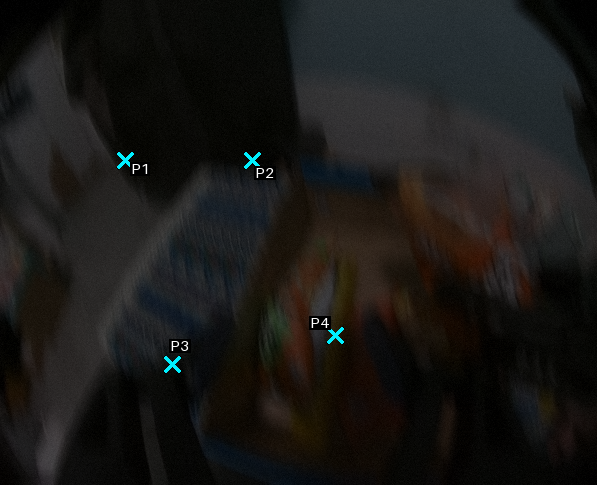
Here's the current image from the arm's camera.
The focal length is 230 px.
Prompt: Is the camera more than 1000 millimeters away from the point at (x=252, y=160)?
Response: No

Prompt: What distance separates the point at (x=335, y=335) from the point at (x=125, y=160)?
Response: Approximately 726 millimeters

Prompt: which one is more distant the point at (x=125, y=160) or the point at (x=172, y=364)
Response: The point at (x=125, y=160)

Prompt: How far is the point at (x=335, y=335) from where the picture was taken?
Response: Approximately 220 millimeters

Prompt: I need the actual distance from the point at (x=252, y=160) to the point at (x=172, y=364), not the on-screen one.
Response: Approximately 699 millimeters

